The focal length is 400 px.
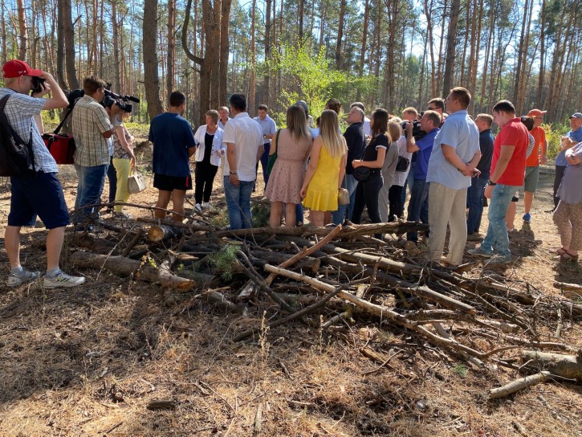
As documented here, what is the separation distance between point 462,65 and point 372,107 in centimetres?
768

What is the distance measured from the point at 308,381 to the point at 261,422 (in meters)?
0.49

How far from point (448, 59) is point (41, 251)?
12.3 m

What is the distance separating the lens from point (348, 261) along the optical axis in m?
4.17

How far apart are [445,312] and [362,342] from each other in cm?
71

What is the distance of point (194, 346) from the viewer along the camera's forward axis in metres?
3.08

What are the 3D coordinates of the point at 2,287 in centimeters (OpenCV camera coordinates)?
(-278, 66, 387)

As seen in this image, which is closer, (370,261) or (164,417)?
(164,417)

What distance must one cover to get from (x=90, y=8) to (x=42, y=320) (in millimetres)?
33097

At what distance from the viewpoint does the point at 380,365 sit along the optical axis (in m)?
2.93

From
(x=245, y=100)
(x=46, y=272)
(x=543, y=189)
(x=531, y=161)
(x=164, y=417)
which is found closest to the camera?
(x=164, y=417)

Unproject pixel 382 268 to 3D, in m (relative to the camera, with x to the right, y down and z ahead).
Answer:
(0.92, 0.50, 4.03)

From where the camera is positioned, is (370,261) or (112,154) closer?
(370,261)

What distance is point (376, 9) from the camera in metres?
27.5

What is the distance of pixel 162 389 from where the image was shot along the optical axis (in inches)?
104

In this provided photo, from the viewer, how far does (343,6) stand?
20.8m

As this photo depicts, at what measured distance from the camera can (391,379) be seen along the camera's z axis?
279cm

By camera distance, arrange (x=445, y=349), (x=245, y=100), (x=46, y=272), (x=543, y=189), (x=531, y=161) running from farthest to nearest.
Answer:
(x=543, y=189) → (x=531, y=161) → (x=245, y=100) → (x=46, y=272) → (x=445, y=349)

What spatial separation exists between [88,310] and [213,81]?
8393 millimetres

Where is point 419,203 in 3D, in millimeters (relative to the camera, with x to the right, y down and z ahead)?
(1946, -225, 6064)

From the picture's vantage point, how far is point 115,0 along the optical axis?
26778mm

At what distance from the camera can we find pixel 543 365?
2969 mm
